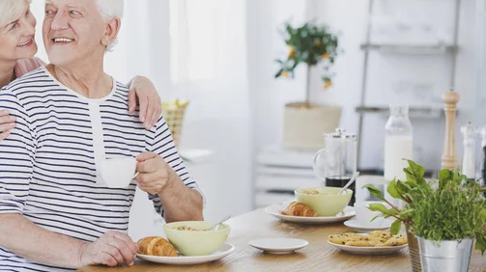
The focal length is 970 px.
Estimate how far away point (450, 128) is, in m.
3.537
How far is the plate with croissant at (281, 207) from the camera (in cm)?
270.3
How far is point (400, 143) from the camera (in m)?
3.479
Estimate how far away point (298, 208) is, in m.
2.707
